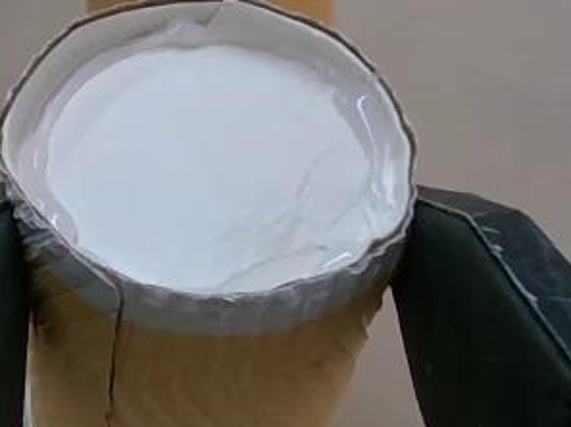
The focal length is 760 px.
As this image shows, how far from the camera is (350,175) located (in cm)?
9.7

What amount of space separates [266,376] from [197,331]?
0.01 m

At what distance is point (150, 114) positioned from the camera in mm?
102

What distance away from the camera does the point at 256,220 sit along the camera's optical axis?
9.0cm

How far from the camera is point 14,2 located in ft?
0.88

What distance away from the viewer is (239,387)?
89mm

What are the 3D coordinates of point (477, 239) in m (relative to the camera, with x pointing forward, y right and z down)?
(0.084, 0.020, 0.003)

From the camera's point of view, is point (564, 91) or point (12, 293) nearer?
point (12, 293)

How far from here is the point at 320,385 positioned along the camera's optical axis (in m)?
0.10

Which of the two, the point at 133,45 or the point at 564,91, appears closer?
the point at 133,45

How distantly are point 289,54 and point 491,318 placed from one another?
5.1 cm

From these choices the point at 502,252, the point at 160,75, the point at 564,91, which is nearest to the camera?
the point at 502,252

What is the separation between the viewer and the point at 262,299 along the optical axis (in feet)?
0.27

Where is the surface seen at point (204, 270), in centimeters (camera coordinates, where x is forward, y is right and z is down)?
(8.2, -0.9, 0.6)

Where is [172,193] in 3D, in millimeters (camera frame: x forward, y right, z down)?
(91, -14, -2)

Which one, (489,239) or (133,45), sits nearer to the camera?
(489,239)

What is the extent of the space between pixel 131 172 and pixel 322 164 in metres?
0.02

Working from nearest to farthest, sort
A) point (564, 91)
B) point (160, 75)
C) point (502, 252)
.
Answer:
point (502, 252) → point (160, 75) → point (564, 91)

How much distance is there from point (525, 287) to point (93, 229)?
45 millimetres

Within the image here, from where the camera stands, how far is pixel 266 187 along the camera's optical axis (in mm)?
94

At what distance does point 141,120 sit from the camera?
101 mm

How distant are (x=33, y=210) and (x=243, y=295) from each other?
2.7 cm
